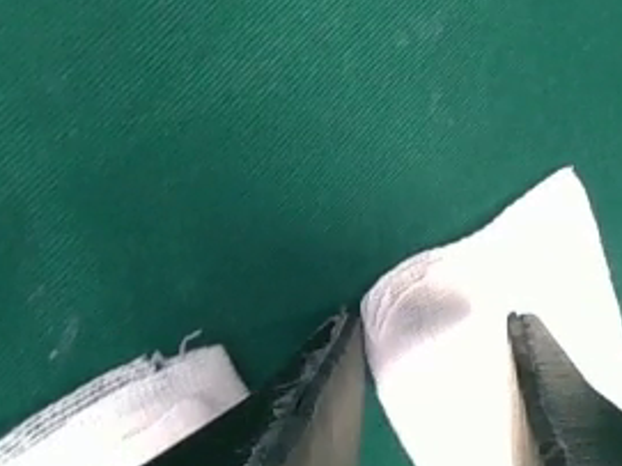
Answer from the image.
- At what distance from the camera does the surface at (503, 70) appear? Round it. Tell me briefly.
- The depth of the surface at (503, 70) is 14 centimeters.
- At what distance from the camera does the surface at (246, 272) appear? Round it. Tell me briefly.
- The depth of the surface at (246, 272) is 14 centimeters.
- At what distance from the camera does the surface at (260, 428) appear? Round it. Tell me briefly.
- The depth of the surface at (260, 428) is 10 centimeters.
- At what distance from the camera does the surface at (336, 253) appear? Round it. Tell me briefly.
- The depth of the surface at (336, 253) is 14 centimeters.
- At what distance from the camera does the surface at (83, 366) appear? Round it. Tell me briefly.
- The depth of the surface at (83, 366) is 14 centimeters.
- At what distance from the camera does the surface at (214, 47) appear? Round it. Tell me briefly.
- The depth of the surface at (214, 47) is 12 centimeters.
